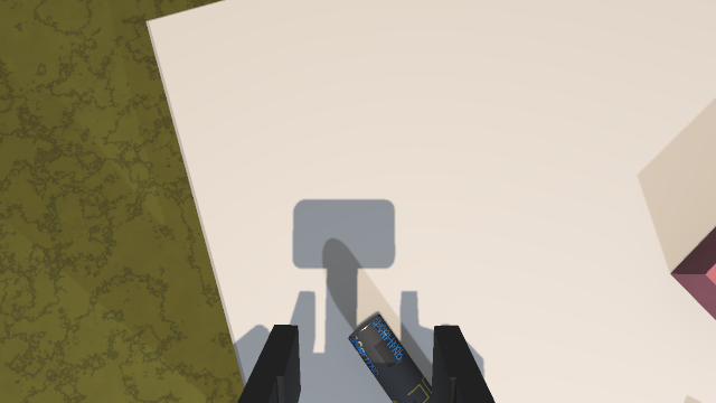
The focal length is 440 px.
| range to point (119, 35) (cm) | 117 |
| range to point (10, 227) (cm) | 109 |
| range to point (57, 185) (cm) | 111 |
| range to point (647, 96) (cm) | 23 |
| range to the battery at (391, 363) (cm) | 19 |
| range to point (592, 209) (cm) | 22 |
